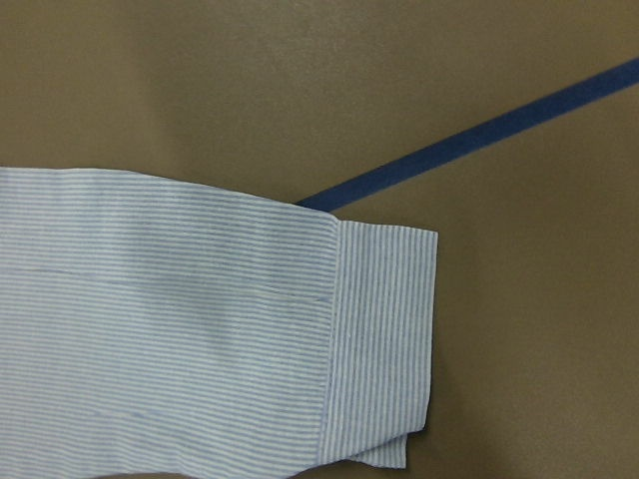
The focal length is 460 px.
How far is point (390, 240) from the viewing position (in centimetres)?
20.4

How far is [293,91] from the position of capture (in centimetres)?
21.4

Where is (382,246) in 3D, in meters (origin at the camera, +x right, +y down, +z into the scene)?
(0.027, 0.004, 0.204)

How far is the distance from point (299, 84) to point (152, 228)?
97 millimetres

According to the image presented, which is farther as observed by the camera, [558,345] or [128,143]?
[128,143]

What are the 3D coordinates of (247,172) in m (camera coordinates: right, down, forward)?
(-0.035, -0.031, 0.218)

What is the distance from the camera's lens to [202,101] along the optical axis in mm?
220

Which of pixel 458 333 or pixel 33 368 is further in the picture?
pixel 33 368

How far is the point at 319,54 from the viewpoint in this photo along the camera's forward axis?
0.212 meters

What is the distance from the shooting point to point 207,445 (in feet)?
0.695

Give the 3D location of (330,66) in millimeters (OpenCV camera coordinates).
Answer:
(5, -79, 212)

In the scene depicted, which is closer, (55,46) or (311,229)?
(311,229)

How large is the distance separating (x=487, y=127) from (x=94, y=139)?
0.187m

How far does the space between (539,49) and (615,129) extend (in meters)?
0.047

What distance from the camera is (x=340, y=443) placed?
199 mm

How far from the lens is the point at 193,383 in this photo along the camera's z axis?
0.215 m

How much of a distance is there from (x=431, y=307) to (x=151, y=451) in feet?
0.489

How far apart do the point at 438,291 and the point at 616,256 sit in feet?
0.247

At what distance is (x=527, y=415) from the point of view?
0.660ft

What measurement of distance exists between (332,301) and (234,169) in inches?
3.06

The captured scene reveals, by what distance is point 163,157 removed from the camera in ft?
0.734
